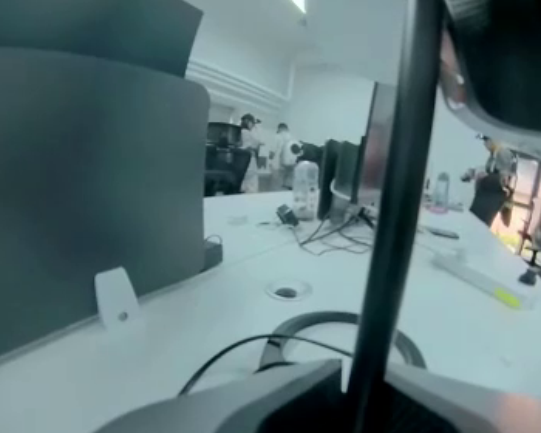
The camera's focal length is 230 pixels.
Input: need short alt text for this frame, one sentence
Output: Wide-angle view of a white office desk with a dark divider panel, cables and monitors, and people in the background.
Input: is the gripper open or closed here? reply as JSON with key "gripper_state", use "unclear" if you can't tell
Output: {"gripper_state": "unclear"}
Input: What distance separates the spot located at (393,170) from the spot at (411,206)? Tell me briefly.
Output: Approximately 0.5 inches.
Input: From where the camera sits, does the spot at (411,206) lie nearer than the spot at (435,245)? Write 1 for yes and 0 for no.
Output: 1
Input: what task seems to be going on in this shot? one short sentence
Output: No clear task is visible, just a view across a desk in an office or lab.
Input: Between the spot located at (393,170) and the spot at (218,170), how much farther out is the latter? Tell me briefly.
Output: by 79.3 inches
